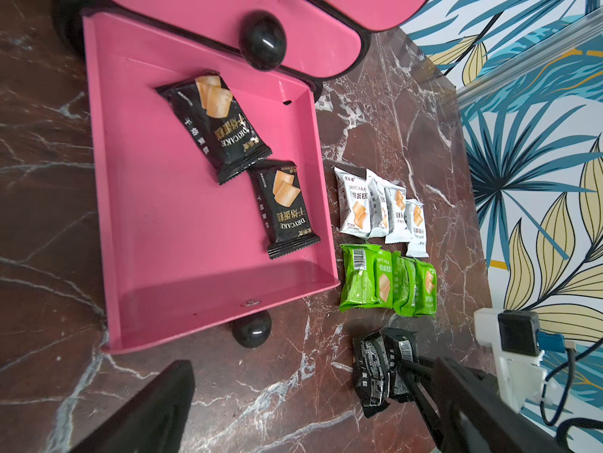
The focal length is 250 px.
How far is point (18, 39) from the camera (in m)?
0.158
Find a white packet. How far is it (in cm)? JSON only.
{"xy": [354, 208], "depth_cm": 30.8}
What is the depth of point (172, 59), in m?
0.189
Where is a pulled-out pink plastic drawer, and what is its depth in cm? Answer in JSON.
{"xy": [191, 272], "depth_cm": 19.0}
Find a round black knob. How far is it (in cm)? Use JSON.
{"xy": [264, 43], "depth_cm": 15.2}
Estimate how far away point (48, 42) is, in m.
0.167
